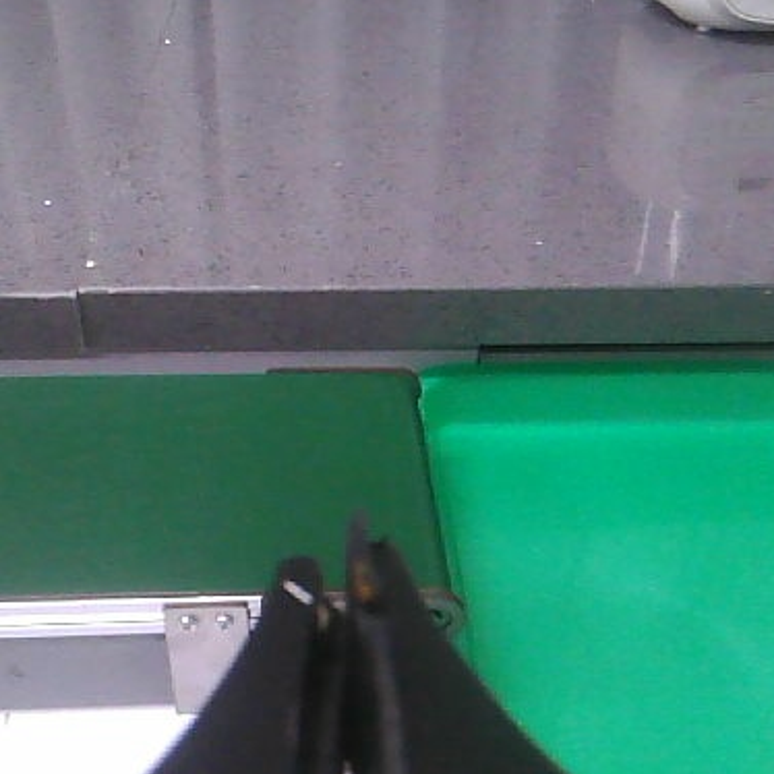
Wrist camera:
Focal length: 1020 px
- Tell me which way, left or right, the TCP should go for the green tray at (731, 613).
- That's right.
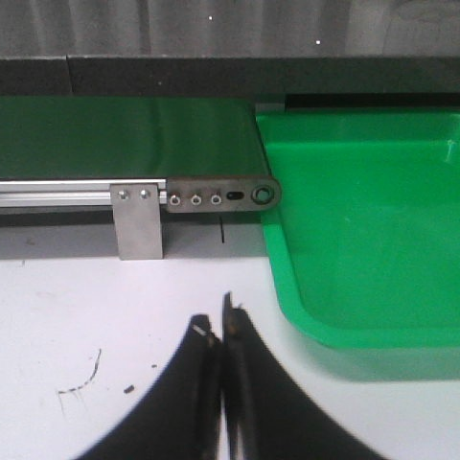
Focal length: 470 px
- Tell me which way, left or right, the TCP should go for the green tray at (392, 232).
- That's right.
